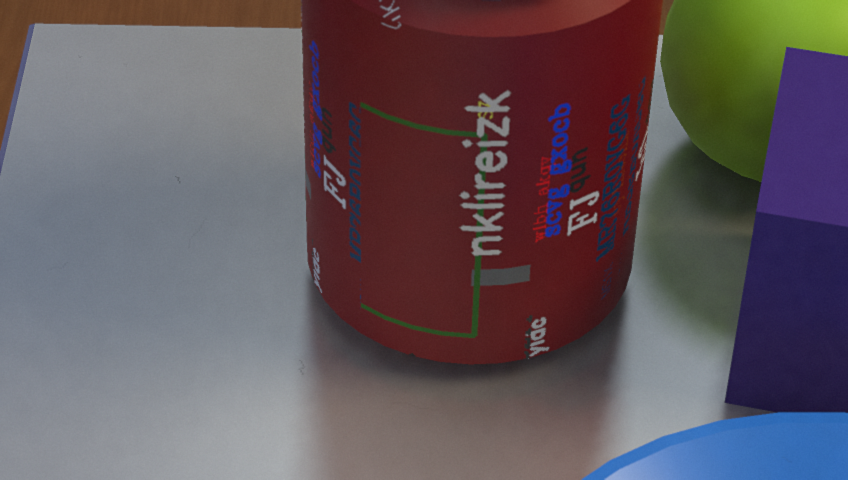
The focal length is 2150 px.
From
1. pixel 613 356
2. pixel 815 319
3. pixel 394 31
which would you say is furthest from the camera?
pixel 613 356

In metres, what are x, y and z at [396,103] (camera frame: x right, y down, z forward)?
(-0.006, -0.028, 0.434)

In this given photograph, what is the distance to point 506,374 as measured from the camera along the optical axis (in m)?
0.485

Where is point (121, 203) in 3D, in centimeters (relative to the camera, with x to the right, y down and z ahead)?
(-7.4, -0.9, 52.5)

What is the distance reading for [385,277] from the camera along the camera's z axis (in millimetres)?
468

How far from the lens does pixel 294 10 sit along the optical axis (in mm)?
1909

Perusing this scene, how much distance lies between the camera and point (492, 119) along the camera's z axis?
43.1 cm

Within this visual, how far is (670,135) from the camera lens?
21.59 inches

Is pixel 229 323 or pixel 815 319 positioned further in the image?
pixel 229 323

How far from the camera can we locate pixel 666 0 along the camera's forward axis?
1931 mm

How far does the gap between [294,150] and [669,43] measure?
98 mm

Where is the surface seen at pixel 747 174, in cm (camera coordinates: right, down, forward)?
(7.8, -1.6, 52.0)

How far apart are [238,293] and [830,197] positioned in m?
0.142

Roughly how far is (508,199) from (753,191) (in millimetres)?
108

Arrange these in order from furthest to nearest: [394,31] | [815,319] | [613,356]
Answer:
[613,356], [815,319], [394,31]

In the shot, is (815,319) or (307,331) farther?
(307,331)

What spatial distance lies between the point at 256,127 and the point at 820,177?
0.160 m

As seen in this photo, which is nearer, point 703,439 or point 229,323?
point 703,439

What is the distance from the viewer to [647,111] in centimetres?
46.4

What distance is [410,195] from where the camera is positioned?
44.9 centimetres

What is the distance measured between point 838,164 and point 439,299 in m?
0.090

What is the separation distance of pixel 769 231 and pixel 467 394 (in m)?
0.080

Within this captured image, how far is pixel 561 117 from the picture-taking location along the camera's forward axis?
17.13 inches
